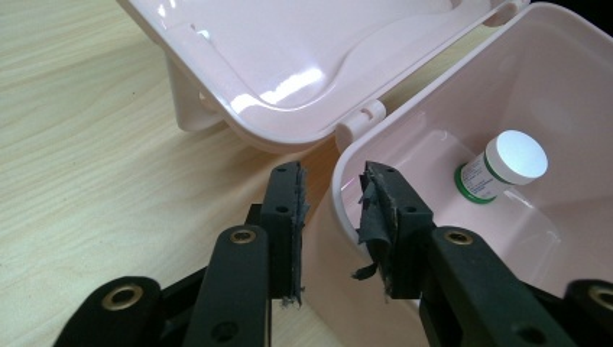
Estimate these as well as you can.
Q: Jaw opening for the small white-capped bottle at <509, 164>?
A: 3.7 cm
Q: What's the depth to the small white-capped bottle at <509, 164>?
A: 22.1 cm, roughly.
